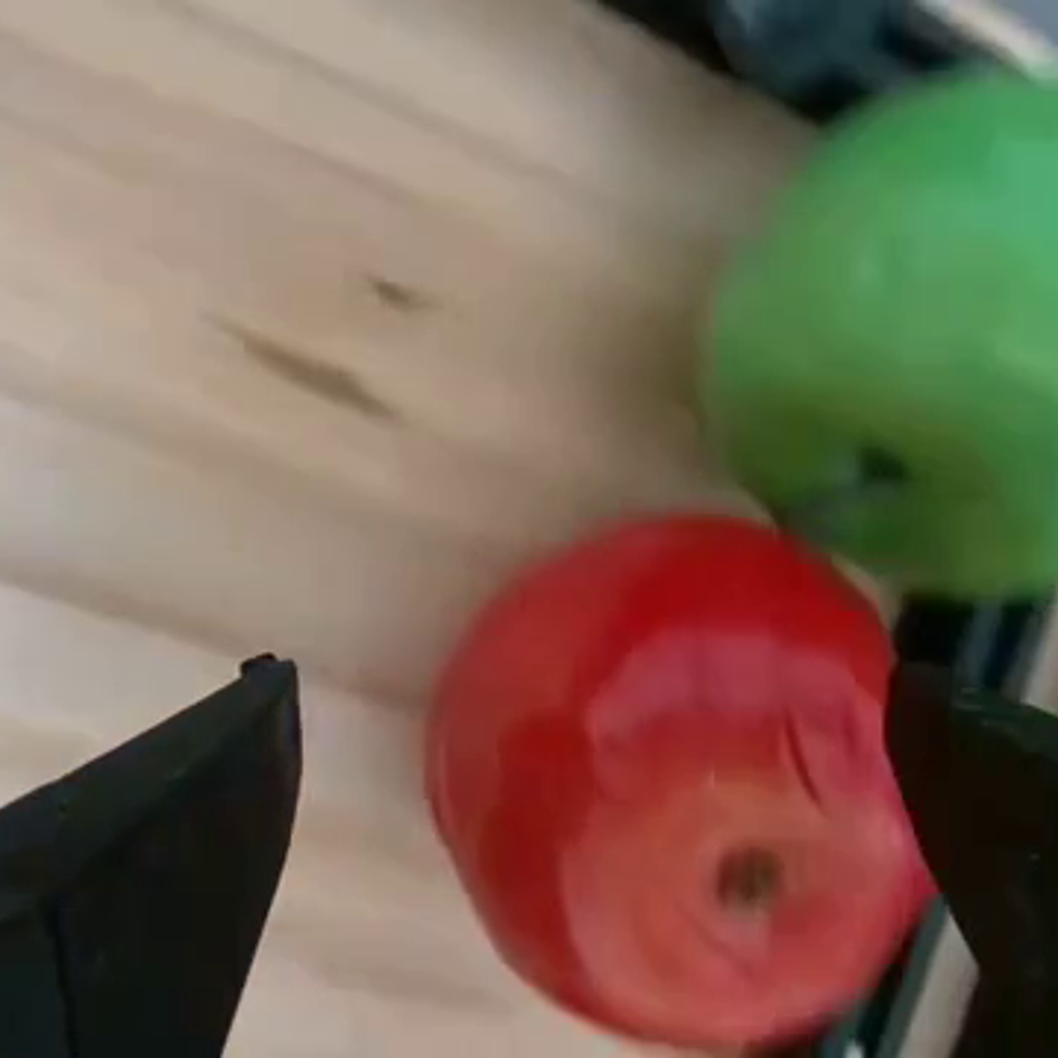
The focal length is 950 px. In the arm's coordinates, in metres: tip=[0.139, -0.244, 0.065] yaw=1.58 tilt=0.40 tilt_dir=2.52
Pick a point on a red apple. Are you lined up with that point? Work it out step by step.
Red apple: pixel (674, 777)
Going straight down, the gripper lands at: (551, 658)
Offset right in the image ~ 0.014 m
Offset up in the image ~ -0.015 m
Image right, in the arm's axes = (cos(yaw), sin(yaw)) = (cos(1.58), sin(1.58)) = (-0.009, 1.000)
Image up, in the arm's axes = (-sin(yaw), cos(yaw)) = (-1.000, -0.009)
Move = offset right * image right + offset up * image up = 0.014 * (-0.009, 1.000) + (-0.015) * (-1.000, -0.009) = (0.015, 0.014) m
Target = tip + move = (0.139, -0.244) + (0.015, 0.014) = (0.154, -0.230) m
Length of the move = sqrt(0.015**2 + 0.014**2) = 0.021 m
Lined up (within 0.02 m)? 0.021 >= 0.02, so no
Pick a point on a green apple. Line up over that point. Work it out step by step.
Green apple: pixel (983, 327)
Going straight down, the gripper lands at: (551, 658)
Offset right in the image ~ 0.057 m
Offset up in the image ~ 0.046 m
Image right, in the arm's axes = (cos(yaw), sin(yaw)) = (cos(1.58), sin(1.58)) = (-0.009, 1.000)
Image up, in the arm's axes = (-sin(yaw), cos(yaw)) = (-1.000, -0.009)
Move = offset right * image right + offset up * image up = 0.057 * (-0.009, 1.000) + 0.046 * (-1.000, -0.009) = (-0.047, 0.057) m
Target = tip + move = (0.139, -0.244) + (-0.047, 0.057) = (0.092, -0.187) m
Length of the move = sqrt((-0.047)**2 + 0.057**2) = 0.074 m
Already lined up (within 0.02 m)? 0.074 >= 0.02, so no
